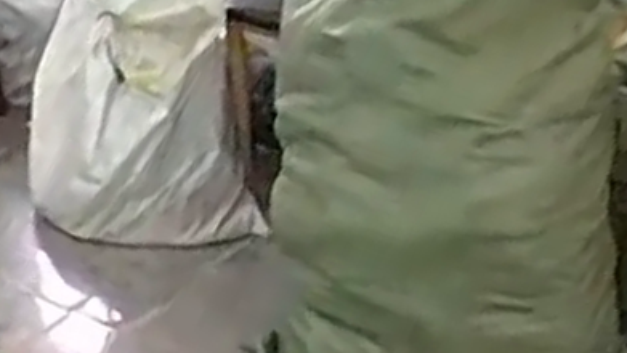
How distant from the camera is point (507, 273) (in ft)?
5.264

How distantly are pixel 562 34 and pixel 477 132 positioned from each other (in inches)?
10.49

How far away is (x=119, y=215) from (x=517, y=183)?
3.009ft

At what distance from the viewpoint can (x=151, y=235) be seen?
2.237m

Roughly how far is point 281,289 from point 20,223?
2.912 feet

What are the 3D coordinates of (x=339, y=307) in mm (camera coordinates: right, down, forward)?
(37, 195, 1721)

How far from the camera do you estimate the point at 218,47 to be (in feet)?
7.540

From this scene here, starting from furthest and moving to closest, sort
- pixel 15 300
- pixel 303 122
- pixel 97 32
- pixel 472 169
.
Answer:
pixel 97 32 > pixel 15 300 > pixel 303 122 > pixel 472 169

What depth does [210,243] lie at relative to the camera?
2324 mm

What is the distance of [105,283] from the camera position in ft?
7.558

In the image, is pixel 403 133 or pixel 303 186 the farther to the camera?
pixel 303 186

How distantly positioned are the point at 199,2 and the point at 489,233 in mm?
902

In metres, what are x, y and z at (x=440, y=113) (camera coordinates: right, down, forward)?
(0.172, -0.088, 1.590)

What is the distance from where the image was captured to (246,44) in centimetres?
237.0

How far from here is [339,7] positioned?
5.593ft

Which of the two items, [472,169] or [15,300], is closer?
[472,169]

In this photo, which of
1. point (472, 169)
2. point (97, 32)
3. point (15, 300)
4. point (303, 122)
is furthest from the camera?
point (97, 32)

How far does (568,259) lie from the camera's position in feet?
5.287

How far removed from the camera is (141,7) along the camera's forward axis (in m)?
2.207

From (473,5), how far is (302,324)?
562 mm

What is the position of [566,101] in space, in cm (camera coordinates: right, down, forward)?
(39.1, -11.8, 183.3)

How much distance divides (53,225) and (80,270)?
0.157 meters
